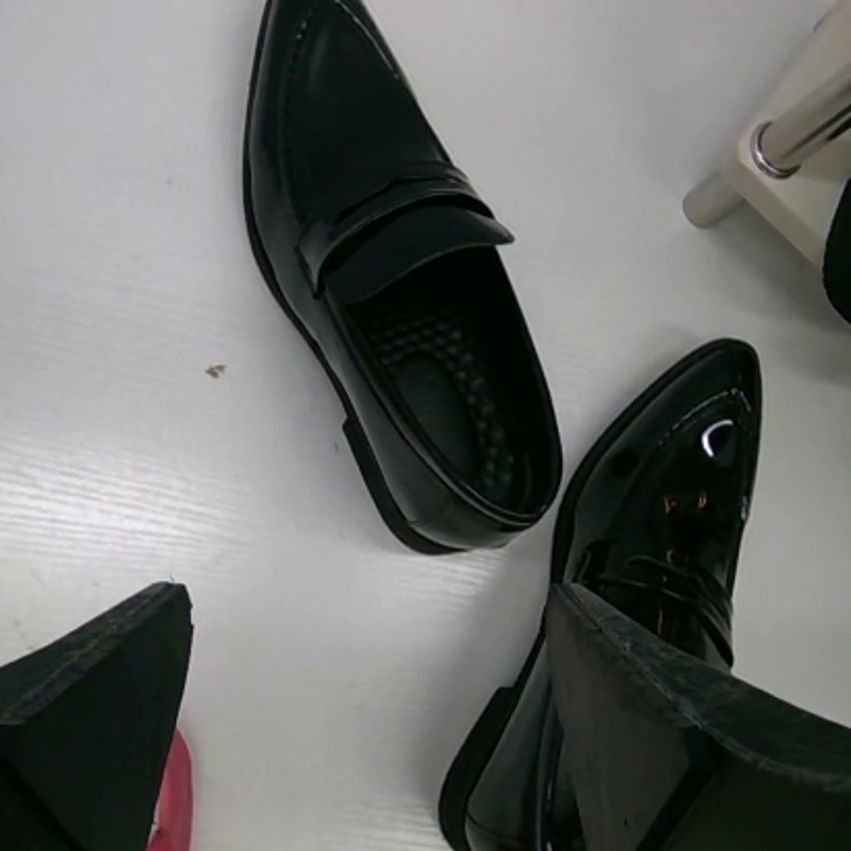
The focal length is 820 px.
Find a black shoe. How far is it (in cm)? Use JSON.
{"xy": [372, 233], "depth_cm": 34.4}
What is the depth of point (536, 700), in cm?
35.4
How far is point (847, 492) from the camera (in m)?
0.480
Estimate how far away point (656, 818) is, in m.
0.092
